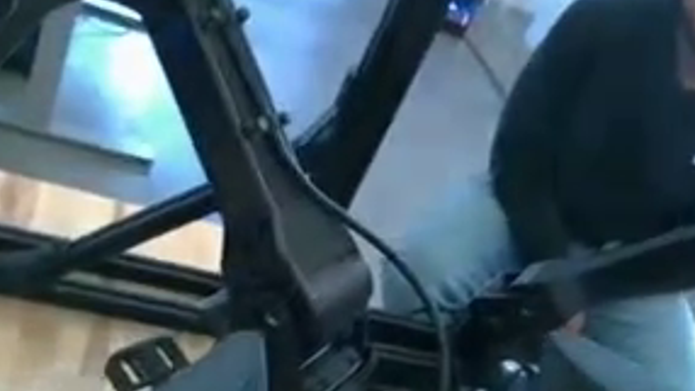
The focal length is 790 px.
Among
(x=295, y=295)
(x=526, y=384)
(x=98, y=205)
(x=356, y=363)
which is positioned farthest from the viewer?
(x=526, y=384)

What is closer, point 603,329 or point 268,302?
point 268,302

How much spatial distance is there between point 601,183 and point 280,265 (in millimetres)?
1088

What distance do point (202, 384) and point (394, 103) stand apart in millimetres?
564

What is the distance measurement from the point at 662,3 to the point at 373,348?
2.864 ft

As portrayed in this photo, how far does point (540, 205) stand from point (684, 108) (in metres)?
0.291

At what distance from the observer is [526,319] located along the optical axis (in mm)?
826

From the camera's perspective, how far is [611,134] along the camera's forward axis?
1373mm

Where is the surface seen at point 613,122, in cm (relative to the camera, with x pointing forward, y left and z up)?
(137.0, -45.9, 12.4)

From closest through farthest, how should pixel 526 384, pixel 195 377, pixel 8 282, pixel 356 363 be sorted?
1. pixel 195 377
2. pixel 356 363
3. pixel 8 282
4. pixel 526 384

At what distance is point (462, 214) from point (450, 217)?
0.023 meters

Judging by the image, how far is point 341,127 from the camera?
2.122ft

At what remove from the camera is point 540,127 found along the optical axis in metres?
1.466

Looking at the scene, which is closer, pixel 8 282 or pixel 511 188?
pixel 8 282

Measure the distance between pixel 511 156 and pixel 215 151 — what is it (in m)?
1.139

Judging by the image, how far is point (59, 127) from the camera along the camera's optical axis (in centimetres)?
243.3

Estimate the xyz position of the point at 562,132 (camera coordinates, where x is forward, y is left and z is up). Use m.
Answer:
(1.434, -0.388, 0.112)

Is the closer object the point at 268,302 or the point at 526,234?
the point at 268,302

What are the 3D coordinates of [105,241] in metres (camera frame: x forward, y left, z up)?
(0.685, 0.212, -0.041)

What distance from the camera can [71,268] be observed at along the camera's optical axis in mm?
700

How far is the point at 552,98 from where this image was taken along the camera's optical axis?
1452 millimetres

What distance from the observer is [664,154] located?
1329 mm

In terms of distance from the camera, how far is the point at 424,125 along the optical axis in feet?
12.033
